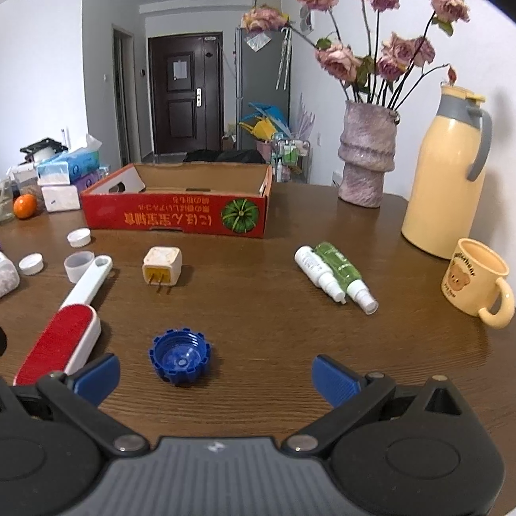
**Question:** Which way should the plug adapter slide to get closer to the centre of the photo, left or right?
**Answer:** Right

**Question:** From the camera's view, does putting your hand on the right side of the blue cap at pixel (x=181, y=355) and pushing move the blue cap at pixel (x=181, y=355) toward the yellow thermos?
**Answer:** No

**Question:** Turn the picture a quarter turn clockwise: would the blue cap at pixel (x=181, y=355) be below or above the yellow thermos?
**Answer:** Above

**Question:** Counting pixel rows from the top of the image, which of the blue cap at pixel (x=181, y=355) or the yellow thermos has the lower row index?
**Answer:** The yellow thermos

